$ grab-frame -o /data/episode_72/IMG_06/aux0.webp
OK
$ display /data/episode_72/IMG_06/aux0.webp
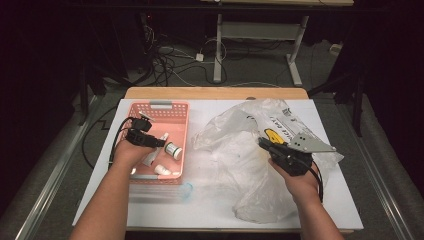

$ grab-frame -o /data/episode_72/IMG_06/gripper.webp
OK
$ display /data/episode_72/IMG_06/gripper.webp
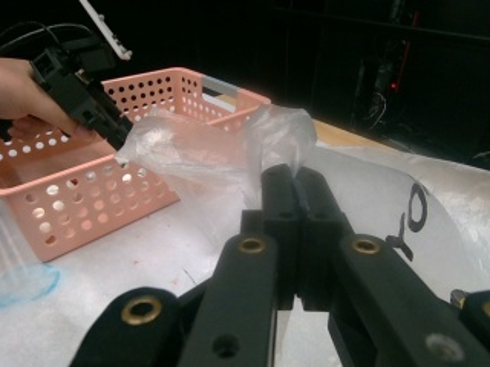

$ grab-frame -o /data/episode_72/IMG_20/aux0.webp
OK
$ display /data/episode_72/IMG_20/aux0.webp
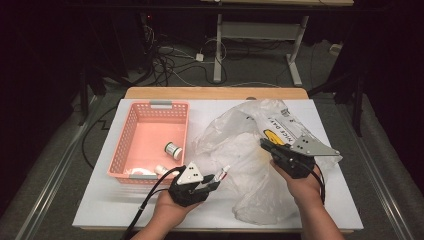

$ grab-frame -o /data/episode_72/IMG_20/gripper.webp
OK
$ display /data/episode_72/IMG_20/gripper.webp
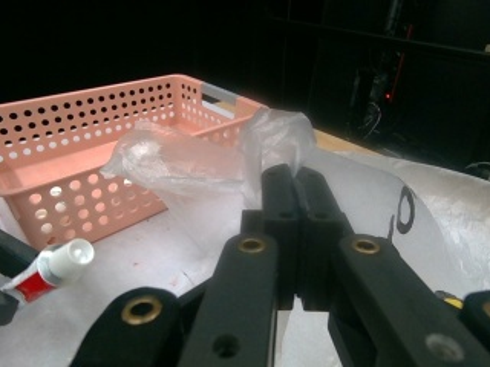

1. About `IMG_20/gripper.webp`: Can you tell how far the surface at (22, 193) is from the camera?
25.7 centimeters
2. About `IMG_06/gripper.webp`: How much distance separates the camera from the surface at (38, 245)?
28.4 centimeters
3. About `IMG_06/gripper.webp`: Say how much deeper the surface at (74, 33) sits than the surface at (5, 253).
4.8 centimeters
